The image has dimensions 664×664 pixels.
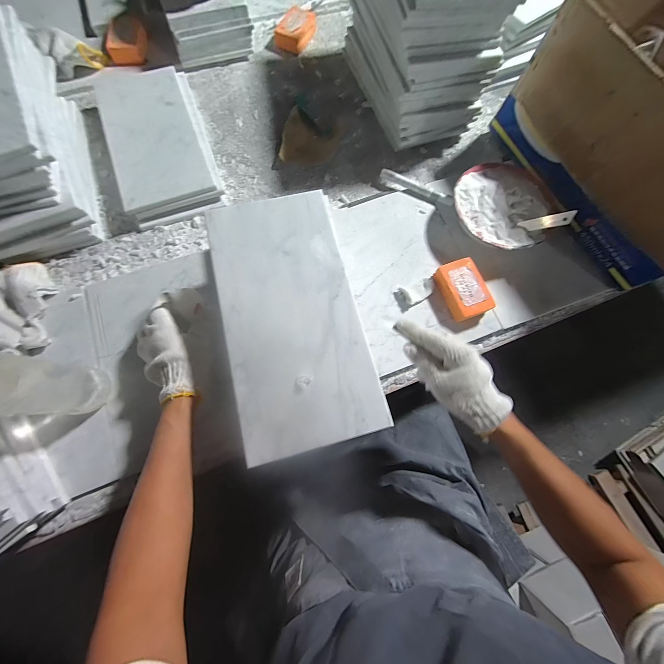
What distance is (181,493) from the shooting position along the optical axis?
30.4cm

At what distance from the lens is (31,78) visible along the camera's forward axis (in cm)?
42.1

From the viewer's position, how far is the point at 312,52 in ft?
2.095

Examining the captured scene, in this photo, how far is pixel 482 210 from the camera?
0.466m

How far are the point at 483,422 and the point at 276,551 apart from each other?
36.2 cm

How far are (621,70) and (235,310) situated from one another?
585 mm

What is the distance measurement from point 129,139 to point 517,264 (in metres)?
0.719

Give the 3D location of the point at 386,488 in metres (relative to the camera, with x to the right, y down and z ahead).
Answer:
(0.089, 0.255, 0.455)

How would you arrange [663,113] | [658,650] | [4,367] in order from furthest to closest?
[663,113] > [4,367] > [658,650]

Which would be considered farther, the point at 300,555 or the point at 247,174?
the point at 247,174

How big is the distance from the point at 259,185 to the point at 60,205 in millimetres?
301

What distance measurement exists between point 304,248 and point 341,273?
2.18 inches

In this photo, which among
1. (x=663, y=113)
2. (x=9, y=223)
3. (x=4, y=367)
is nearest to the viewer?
(x=4, y=367)

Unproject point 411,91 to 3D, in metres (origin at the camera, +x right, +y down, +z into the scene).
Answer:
(0.128, -0.384, 0.447)

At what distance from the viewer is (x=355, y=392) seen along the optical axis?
0.297 metres

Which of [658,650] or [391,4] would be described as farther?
[391,4]

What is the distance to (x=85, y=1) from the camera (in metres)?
0.624

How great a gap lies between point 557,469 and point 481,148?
1.951 ft

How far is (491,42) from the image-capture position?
1.375 feet

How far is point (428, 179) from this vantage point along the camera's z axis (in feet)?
1.792

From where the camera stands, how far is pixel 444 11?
373 millimetres

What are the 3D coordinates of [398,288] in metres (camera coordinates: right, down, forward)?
(0.109, -0.072, 0.462)
